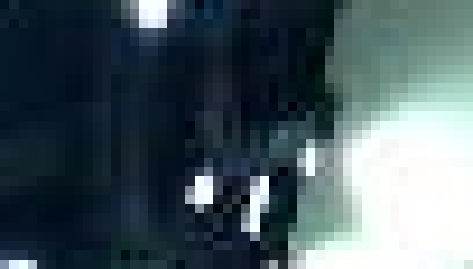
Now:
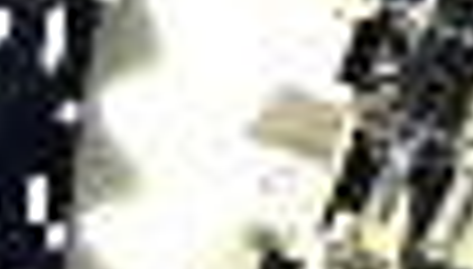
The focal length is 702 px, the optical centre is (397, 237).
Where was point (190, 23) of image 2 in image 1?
[389, 197]
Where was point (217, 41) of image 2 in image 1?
[416, 217]
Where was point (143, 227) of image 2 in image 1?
out of view
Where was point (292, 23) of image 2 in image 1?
out of view
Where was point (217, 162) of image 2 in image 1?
out of view
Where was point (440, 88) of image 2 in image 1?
out of view
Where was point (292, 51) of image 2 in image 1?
out of view
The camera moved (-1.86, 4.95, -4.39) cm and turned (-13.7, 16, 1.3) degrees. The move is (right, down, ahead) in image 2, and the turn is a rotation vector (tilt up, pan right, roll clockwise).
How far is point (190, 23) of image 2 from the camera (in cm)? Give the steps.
Match in image 1: (389, 197)
Lens distortion: too large to triangulate
Depth ≈ 596.0 cm
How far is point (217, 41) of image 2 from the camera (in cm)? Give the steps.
Match in image 1: (416, 217)
Lens distortion: too large to triangulate
Depth ≈ 597.9 cm
